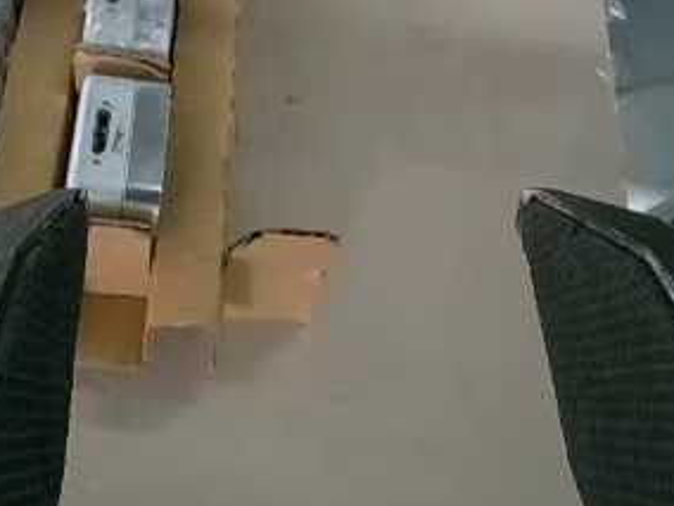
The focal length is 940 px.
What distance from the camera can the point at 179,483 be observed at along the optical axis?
0.726 feet

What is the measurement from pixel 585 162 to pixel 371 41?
76 millimetres

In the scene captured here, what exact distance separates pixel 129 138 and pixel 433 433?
0.337 ft

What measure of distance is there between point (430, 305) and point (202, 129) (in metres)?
0.077

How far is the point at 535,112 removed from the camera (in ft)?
0.980

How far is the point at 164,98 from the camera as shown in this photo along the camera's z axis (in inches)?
8.85

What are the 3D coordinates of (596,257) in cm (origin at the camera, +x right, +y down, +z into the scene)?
(2.3, 0.0, 8.9)

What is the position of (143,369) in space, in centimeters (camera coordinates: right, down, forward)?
(-4.8, 2.9, 23.3)

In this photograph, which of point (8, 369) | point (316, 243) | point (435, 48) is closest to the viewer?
point (8, 369)

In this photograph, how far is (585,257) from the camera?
0.092m

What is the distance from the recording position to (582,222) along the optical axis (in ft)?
0.302

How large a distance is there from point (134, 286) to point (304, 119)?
8.0 cm

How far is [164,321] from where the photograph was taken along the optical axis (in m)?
0.209

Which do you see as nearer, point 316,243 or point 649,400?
point 649,400

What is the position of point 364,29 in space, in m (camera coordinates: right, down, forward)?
(0.009, -0.073, 0.305)

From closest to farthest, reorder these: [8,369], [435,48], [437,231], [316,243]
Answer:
[8,369]
[316,243]
[437,231]
[435,48]

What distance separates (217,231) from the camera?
0.714 feet

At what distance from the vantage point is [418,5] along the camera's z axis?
31.5cm

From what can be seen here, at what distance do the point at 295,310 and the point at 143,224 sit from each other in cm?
5.0

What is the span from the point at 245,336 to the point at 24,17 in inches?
4.08

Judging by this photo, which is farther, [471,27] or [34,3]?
[471,27]

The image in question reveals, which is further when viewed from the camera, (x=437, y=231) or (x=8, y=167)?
(x=437, y=231)

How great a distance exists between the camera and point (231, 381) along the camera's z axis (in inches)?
9.30
